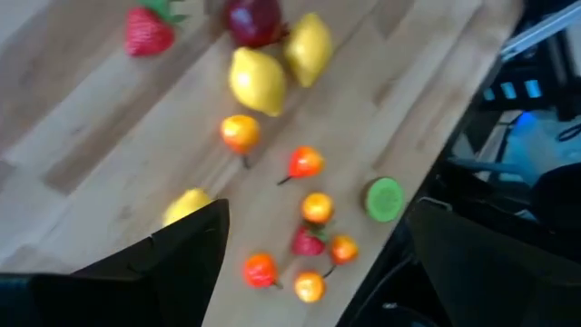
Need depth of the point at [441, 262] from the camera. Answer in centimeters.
8.6 cm.
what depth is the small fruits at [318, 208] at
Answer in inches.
11.6 in.
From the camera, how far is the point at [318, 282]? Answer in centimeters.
30.7 cm.
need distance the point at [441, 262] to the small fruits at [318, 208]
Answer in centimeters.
21.1 cm.
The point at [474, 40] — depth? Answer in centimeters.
44.0 cm.
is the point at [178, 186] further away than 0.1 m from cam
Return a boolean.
True
